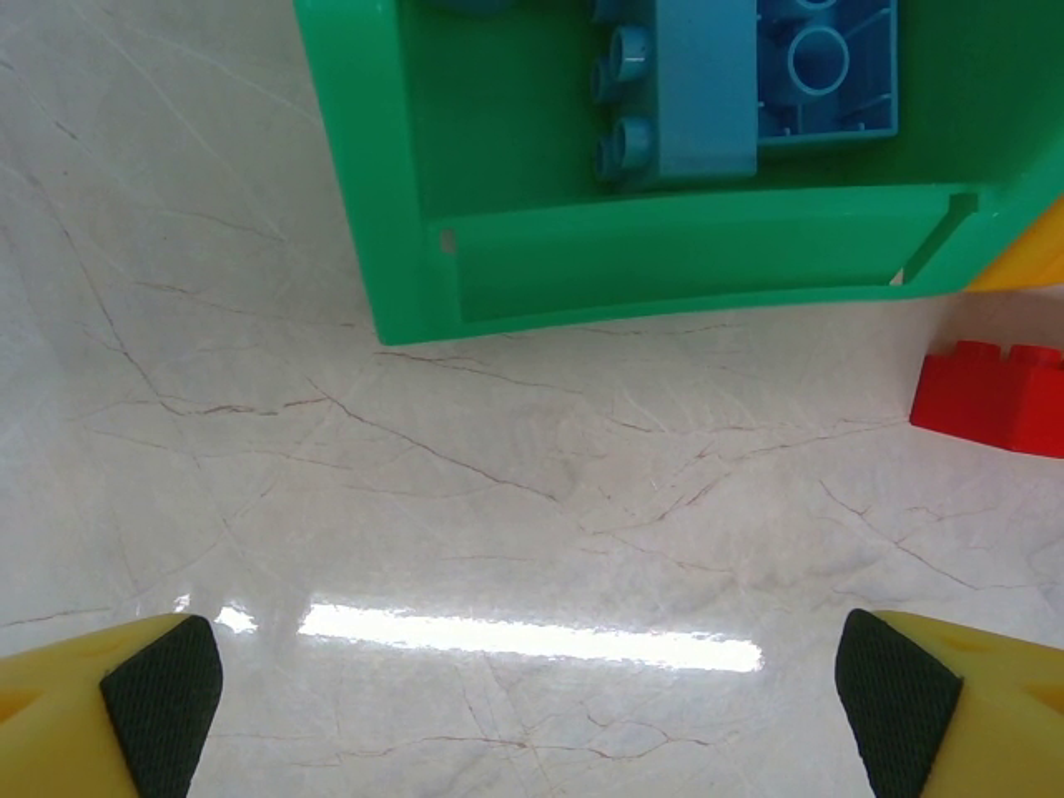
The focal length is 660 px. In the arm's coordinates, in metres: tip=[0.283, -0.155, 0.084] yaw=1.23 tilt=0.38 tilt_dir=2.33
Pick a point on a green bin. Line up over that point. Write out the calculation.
Green bin: pixel (383, 200)
Spot straight below the gripper: (477, 514)
Error right in the image ≈ -0.018 m
Error up in the image ≈ 0.064 m
Image right, in the arm's axes = (cos(yaw), sin(yaw)) = (cos(1.23), sin(1.23)) = (0.334, 0.942)
Image up, in the arm's axes = (-sin(yaw), cos(yaw)) = (-0.942, 0.334)
Move = error right × image right + error up × image up = -0.018 × (0.334, 0.942) + 0.064 × (-0.942, 0.334) = (-0.066, 0.004) m
New position = tip + move = (0.283, -0.155) + (-0.066, 0.004) = (0.217, -0.151) m
Distance to move = √((-0.066)² + 0.004²) = 0.066 m
Lined up to begin with (within 0.02 m)? 0.066 ≥ 0.02, so no
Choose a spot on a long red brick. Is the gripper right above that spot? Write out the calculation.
Long red brick: pixel (998, 399)
Spot straight below the gripper: (477, 514)
Error right in the image ≈ 0.118 m
Error up in the image ≈ 0.027 m
Image right, in the arm's axes = (cos(yaw), sin(yaw)) = (cos(1.23), sin(1.23)) = (0.334, 0.942)
Image up, in the arm's axes = (-sin(yaw), cos(yaw)) = (-0.942, 0.334)
Move = error right × image right + error up × image up = 0.118 × (0.334, 0.942) + 0.027 × (-0.942, 0.334) = (0.014, 0.120) m
New position = tip + move = (0.283, -0.155) + (0.014, 0.120) = (0.297, -0.035) m
Distance to move = √(0.014² + 0.120²) = 0.121 m
Lined up (within 0.02 m)? 0.121 ≥ 0.02, so no
